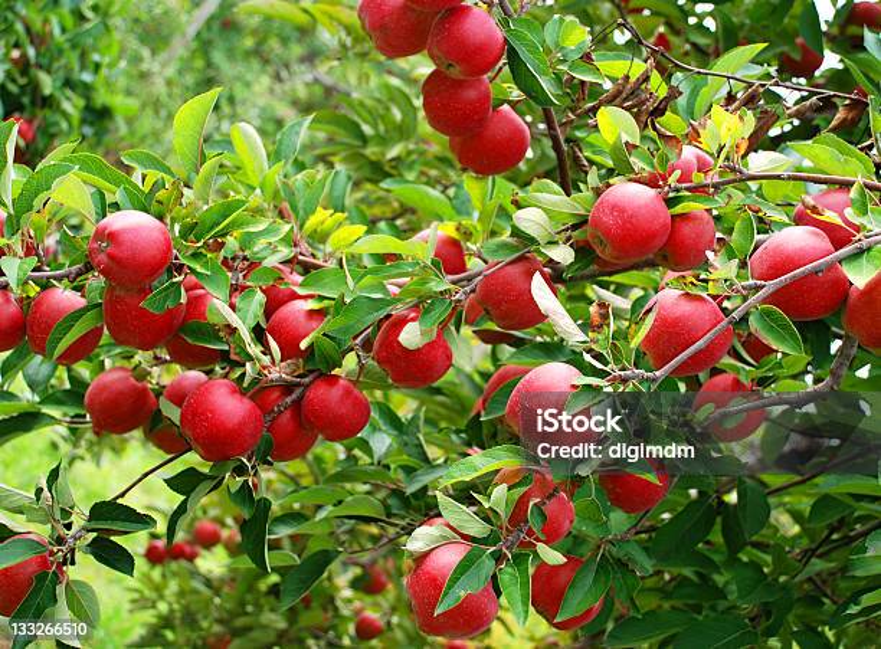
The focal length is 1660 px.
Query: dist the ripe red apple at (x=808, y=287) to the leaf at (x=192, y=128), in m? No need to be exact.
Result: 0.6
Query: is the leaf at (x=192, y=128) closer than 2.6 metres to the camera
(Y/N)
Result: Y
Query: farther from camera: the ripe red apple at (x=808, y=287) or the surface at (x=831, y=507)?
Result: surface at (x=831, y=507)
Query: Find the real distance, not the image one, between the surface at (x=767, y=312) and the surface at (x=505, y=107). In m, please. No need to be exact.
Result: 0.3
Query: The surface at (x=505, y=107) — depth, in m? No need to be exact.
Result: 1.5
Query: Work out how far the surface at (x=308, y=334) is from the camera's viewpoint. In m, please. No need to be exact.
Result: 1.4
